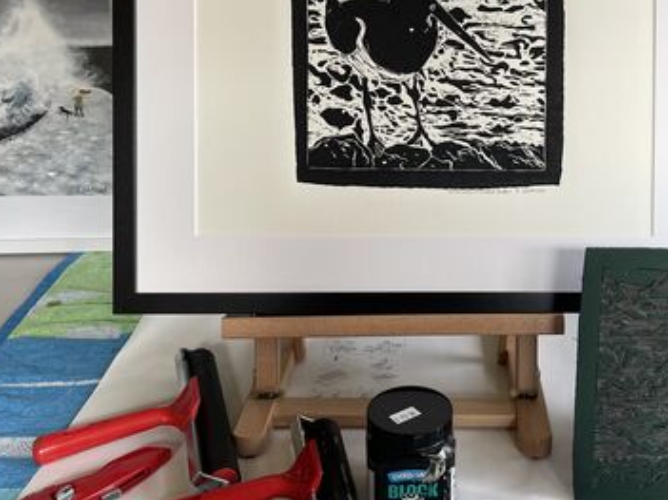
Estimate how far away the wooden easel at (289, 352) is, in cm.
64.3
